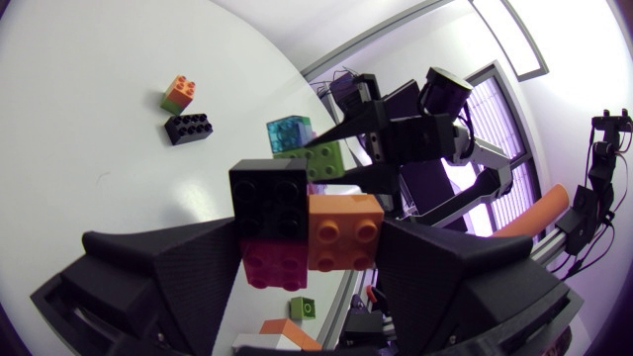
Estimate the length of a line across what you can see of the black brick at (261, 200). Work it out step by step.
Actual size ≈ 3.3 cm
Edges: (232, 200), (308, 200)
Size in pixels = 308 - 232 = 76 px
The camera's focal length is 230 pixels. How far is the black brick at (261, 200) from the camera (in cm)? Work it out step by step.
Distance = focal length × actual size / size in pixels = 230 × 3.3 / 76 = 10.0 cm
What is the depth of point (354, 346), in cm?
23.6
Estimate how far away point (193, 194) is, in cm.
23.5
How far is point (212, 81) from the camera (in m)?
0.375
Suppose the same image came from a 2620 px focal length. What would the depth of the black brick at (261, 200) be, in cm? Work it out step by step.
Distance = focal length × actual size / size in pixels = 2620 × 3.3 / 76 = 113.8 cm
